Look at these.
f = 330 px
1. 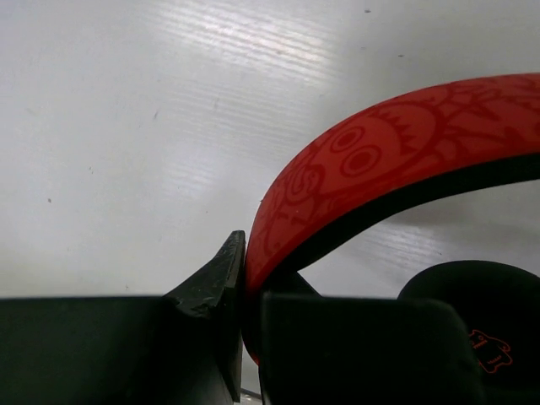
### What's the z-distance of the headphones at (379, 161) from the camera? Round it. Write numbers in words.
seven centimetres

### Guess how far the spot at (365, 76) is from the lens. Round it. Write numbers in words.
twenty-two centimetres

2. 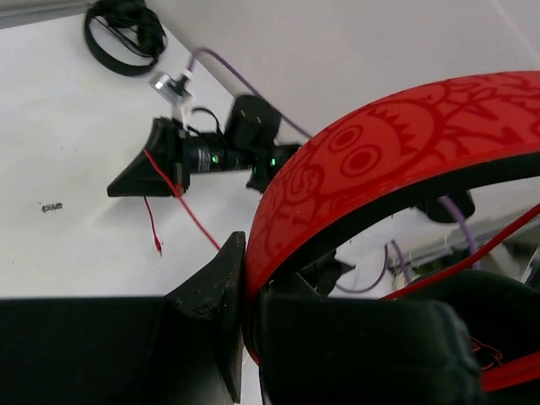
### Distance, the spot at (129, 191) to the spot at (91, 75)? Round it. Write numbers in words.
thirty-seven centimetres

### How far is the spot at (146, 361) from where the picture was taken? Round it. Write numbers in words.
three centimetres

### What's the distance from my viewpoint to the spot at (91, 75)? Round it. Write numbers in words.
sixty-six centimetres

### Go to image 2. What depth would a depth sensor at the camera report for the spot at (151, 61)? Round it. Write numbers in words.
seventy-three centimetres

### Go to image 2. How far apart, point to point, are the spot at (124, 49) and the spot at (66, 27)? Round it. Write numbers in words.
twelve centimetres

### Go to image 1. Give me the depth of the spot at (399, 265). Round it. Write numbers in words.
twenty-seven centimetres

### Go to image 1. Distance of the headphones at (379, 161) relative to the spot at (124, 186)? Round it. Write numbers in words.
twenty-seven centimetres

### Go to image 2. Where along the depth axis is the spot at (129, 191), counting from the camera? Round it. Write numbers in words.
forty-four centimetres

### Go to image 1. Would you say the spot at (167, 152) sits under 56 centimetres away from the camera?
yes

